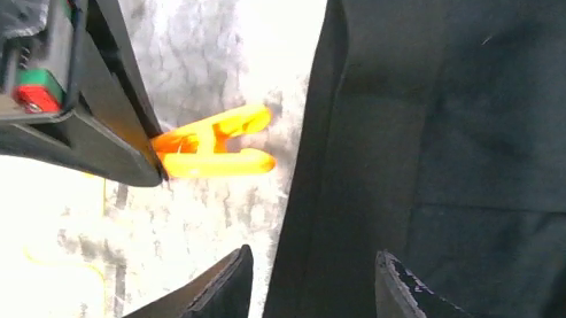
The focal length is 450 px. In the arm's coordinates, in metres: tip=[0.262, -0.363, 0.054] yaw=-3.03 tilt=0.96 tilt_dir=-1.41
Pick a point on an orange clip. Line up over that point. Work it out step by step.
Orange clip: at (191, 150)
Spot straight below the gripper: (323, 258)
Offset right in the picture ≈ -0.052 m
Offset up in the picture ≈ 0.041 m
Picture right, in the arm's axes = (cos(yaw), sin(yaw)) = (cos(-3.03), sin(-3.03)) = (-0.994, -0.111)
Picture up, in the arm's axes = (-sin(yaw), cos(yaw)) = (0.111, -0.994)
Move = offset right × picture right + offset up × picture up = -0.052 × (-0.994, -0.111) + 0.041 × (0.111, -0.994) = (0.056, -0.035) m
New position = tip + move = (0.262, -0.363) + (0.056, -0.035) = (0.318, -0.398) m
Length of the move = √(0.056² + (-0.035)²) = 0.066 m
Lined up before moving (within 0.02 m)? 0.066 ≥ 0.02, so no
